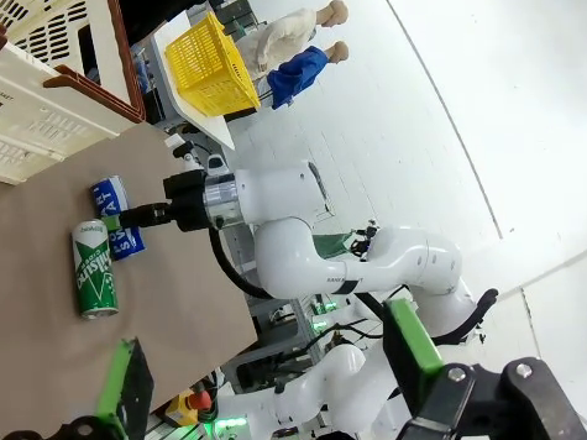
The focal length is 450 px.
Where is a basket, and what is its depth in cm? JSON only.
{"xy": [206, 64], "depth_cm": 138.8}
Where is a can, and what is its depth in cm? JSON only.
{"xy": [89, 235], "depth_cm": 59.8}
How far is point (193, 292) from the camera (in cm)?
101.6
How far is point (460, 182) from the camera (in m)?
3.521
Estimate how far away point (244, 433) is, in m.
0.928
